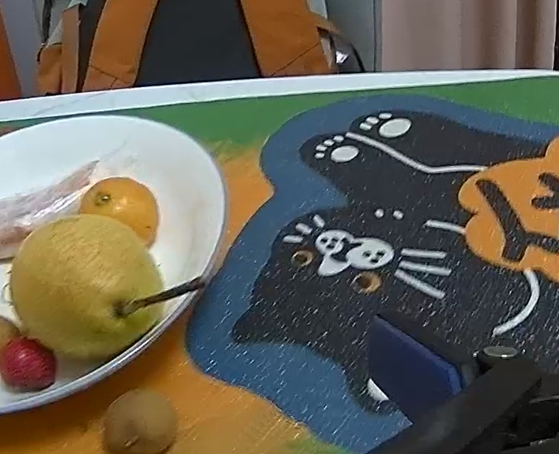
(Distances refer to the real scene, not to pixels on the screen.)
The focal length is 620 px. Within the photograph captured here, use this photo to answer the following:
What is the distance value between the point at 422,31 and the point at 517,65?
295 mm

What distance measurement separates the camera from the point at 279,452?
0.740 ft

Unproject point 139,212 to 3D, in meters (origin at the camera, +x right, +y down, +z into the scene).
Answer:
(-0.065, -0.007, 0.286)

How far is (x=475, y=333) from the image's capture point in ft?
0.83

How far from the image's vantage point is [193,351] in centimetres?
26.7

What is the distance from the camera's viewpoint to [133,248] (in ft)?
0.75

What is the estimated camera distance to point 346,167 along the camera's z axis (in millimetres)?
348

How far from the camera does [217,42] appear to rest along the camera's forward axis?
24.60 inches

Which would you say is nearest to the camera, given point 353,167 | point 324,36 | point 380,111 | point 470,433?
point 470,433

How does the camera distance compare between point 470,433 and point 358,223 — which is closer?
point 470,433

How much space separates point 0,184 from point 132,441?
197 millimetres

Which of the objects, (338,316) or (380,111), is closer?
(338,316)

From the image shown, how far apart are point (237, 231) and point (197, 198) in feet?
0.12

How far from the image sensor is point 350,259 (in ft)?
0.97

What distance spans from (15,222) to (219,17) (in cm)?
40.2

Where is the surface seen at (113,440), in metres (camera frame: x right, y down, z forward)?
(-0.060, 0.082, 0.219)

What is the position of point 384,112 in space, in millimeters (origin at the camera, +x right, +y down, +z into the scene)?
(68, -71, 385)

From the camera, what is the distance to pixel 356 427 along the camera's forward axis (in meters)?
0.23

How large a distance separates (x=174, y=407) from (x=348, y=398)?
71mm

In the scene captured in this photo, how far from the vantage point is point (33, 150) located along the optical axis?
347 mm

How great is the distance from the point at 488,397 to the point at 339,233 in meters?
0.23

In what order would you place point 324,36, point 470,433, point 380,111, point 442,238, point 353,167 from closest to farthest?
point 470,433 → point 442,238 → point 353,167 → point 380,111 → point 324,36

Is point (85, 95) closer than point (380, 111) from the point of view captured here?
No
